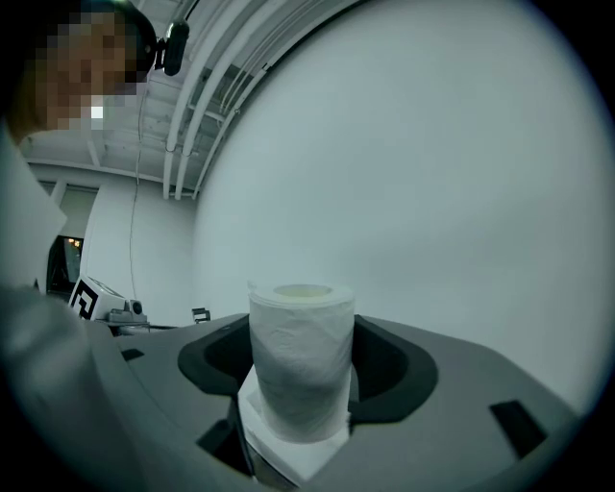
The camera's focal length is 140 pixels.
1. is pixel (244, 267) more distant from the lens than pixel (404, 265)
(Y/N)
Y
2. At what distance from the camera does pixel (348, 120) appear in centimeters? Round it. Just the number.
27
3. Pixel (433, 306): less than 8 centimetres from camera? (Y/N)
N
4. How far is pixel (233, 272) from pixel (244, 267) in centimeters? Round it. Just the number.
11
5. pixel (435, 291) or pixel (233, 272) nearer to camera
pixel (435, 291)
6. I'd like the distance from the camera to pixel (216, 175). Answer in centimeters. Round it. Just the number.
118
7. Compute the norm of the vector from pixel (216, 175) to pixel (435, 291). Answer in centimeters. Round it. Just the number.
162
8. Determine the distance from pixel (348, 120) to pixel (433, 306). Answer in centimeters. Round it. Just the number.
39
